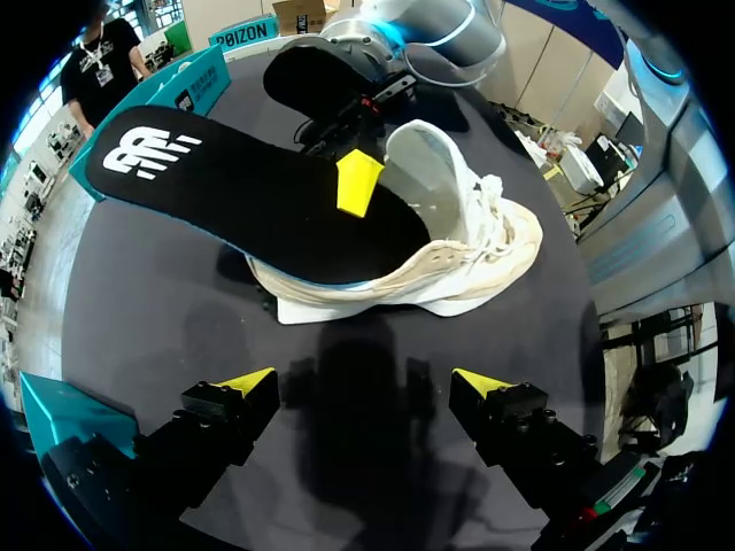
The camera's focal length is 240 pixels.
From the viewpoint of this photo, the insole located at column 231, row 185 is 10.0 cm away.
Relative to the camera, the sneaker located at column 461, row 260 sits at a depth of 16.1 cm.
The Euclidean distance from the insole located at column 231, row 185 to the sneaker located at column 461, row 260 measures 15.0 cm.
